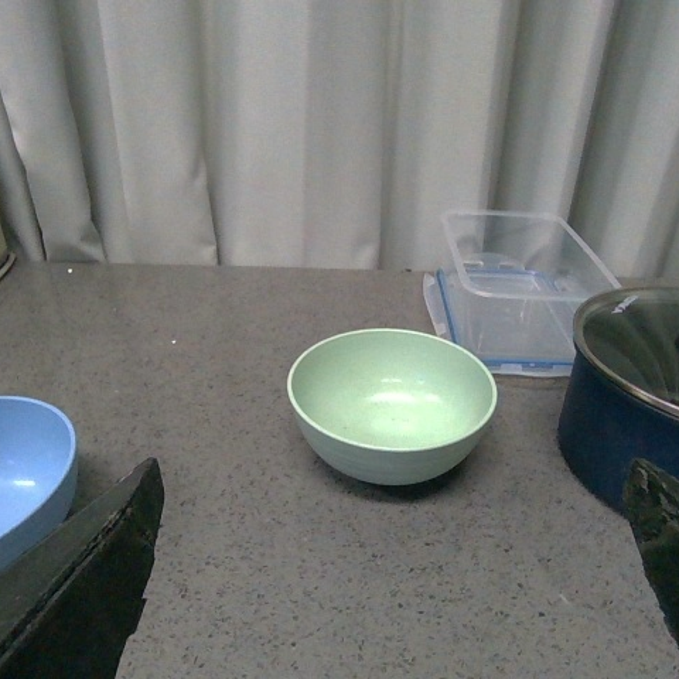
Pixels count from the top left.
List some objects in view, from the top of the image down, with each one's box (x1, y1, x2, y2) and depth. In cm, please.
1. clear plastic container: [424, 211, 620, 376]; 65.8 cm
2. green bowl: [287, 328, 497, 485]; 43.3 cm

